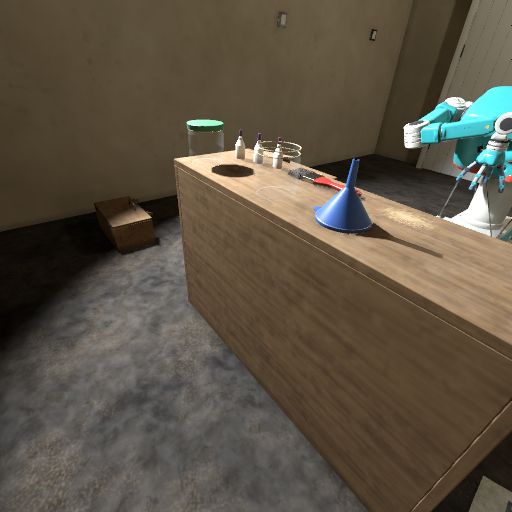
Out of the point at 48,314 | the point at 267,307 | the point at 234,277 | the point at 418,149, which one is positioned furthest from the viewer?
the point at 418,149

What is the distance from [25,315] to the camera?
3.787 feet

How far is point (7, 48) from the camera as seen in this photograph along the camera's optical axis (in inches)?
54.23

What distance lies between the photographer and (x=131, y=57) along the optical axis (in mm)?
1689

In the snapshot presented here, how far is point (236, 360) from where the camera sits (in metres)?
1.025

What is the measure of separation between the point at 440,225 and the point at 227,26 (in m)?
2.032

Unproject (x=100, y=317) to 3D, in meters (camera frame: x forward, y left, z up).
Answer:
(1.164, 0.612, -0.242)

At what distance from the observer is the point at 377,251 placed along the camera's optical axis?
1.696 ft

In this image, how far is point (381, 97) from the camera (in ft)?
10.726

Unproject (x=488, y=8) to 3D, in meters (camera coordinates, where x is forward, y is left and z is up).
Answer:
(2.423, -1.906, 2.029)

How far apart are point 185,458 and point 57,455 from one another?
0.327 m

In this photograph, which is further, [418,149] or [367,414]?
[418,149]

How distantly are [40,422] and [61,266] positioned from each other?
809mm

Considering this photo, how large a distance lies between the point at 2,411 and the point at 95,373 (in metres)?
0.242

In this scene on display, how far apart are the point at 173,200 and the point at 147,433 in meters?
1.649

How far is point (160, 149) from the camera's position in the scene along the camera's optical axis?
2.027m

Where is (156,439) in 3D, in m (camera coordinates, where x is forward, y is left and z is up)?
(0.801, 0.270, -0.497)

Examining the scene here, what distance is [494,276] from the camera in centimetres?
46.9

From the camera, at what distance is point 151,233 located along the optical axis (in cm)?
161.7

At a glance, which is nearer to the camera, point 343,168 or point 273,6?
point 273,6

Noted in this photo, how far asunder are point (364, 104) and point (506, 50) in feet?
3.788

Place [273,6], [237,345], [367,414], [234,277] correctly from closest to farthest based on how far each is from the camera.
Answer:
[367,414] → [234,277] → [237,345] → [273,6]

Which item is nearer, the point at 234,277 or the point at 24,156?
the point at 234,277
